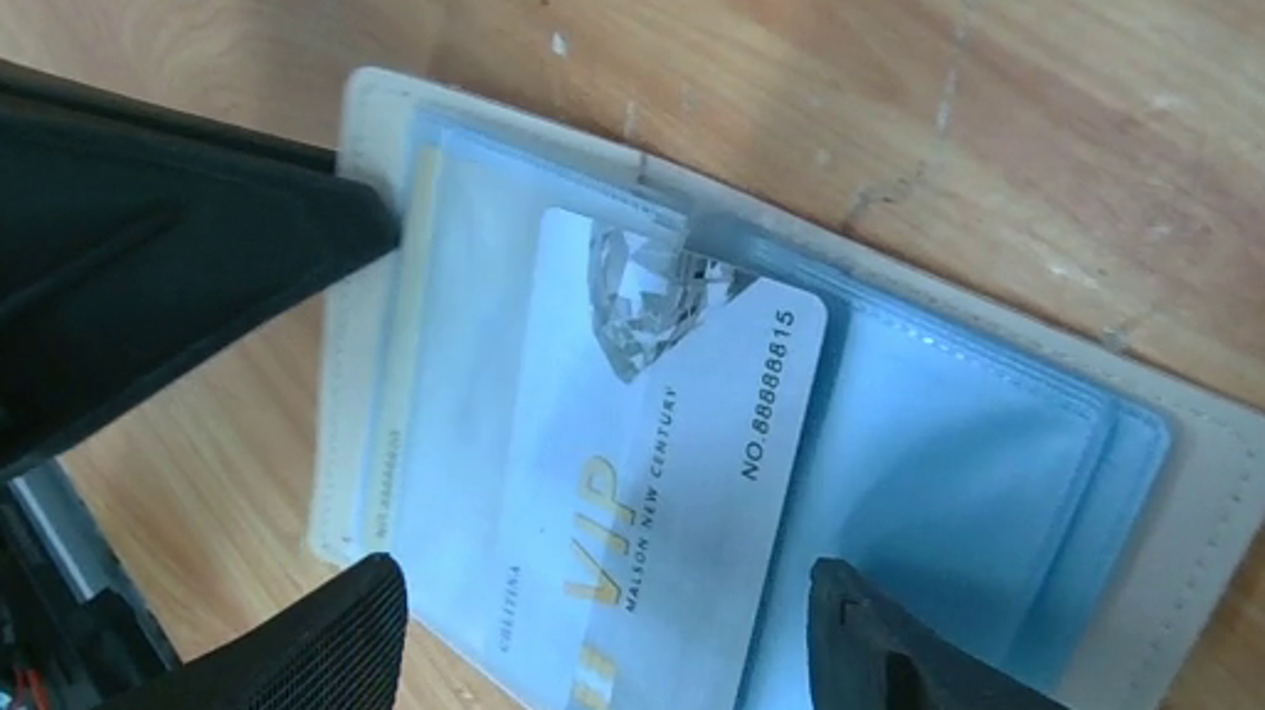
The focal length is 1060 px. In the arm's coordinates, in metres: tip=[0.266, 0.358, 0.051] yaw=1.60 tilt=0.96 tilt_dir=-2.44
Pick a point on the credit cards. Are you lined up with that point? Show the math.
Credit cards: at (662, 489)
Where the gripper would land if it went straight down: (706, 552)
Error right in the image: about -0.008 m
Error up in the image: about 0.009 m
Image right, in the arm's axes = (cos(yaw), sin(yaw)) = (cos(1.60), sin(1.60)) = (-0.029, 1.000)
Image up, in the arm's axes = (-sin(yaw), cos(yaw)) = (-1.000, -0.029)
Move = error right * image right + error up * image up = -0.008 * (-0.029, 1.000) + 0.009 * (-1.000, -0.029) = (-0.009, -0.008) m
New position = tip + move = (0.266, 0.358) + (-0.009, -0.008) = (0.257, 0.350) m
Length of the move = sqrt((-0.009)^2 + (-0.008)^2) = 0.012 m
Lined up (within 0.02 m)? 0.012 < 0.02, so yes
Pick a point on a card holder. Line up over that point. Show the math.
Card holder: at (1211, 506)
Where the gripper would land if it went straight down: (706, 552)
Error right in the image: about 0.068 m
Error up in the image: about 0.016 m
Image right, in the arm's axes = (cos(yaw), sin(yaw)) = (cos(1.60), sin(1.60)) = (-0.029, 1.000)
Image up, in the arm's axes = (-sin(yaw), cos(yaw)) = (-1.000, -0.029)
Move = error right * image right + error up * image up = 0.068 * (-0.029, 1.000) + 0.016 * (-1.000, -0.029) = (-0.018, 0.068) m
New position = tip + move = (0.266, 0.358) + (-0.018, 0.068) = (0.248, 0.426) m
Length of the move = sqrt((-0.018)^2 + 0.068^2) = 0.070 m
Already lined up (within 0.02 m)? 0.070 >= 0.02, so no
